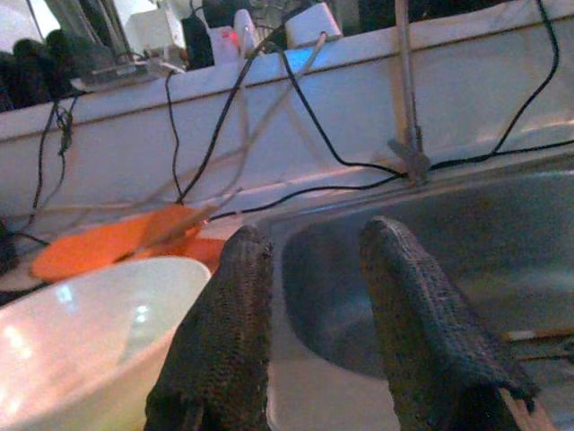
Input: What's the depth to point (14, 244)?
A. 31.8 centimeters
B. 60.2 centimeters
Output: B
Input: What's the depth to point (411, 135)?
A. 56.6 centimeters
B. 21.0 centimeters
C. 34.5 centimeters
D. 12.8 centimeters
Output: A
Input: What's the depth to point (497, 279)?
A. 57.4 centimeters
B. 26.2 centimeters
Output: A
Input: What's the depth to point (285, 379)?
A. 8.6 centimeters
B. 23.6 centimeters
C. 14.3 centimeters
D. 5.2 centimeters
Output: B
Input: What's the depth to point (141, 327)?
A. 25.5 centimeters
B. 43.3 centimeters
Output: A
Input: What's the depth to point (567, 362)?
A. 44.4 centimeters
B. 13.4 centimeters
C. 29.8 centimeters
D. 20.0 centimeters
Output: A
